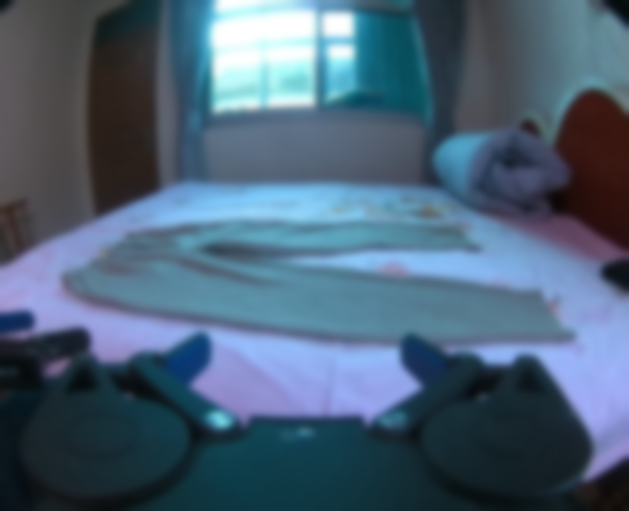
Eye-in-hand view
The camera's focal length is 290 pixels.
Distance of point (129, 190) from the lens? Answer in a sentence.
Point (129, 190) lies at roughly 6.5 feet from the camera.
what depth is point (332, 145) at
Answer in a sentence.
Point (332, 145) appears at a camera distance of 6.0 feet.
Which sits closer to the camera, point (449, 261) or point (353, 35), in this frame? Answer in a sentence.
Comparing how far point (449, 261) and point (353, 35) are from the camera, the nearer is point (449, 261).
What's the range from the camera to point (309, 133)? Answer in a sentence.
Point (309, 133) sits 5.9 feet from the camera.
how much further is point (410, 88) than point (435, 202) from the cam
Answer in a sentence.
Subtracting the depth of point (435, 202) from that of point (410, 88) gives 2.2 feet.
